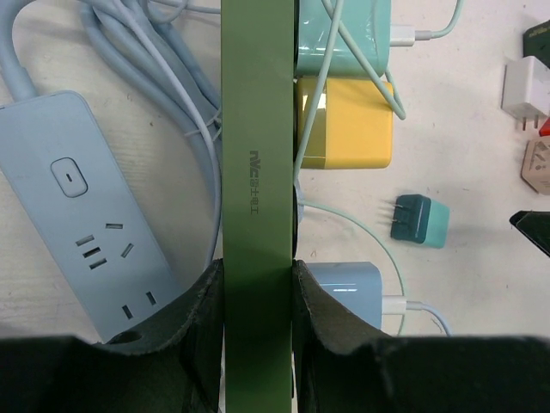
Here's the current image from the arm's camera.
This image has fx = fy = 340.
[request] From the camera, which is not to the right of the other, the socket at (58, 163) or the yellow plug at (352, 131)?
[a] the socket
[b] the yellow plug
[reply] a
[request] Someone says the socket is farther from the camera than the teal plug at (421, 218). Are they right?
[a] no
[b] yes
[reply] a
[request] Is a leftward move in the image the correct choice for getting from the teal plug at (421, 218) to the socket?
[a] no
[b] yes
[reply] b
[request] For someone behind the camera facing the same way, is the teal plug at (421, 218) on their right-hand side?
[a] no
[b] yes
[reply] b
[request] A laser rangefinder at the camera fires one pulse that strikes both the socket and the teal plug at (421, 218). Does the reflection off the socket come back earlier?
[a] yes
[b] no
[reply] a
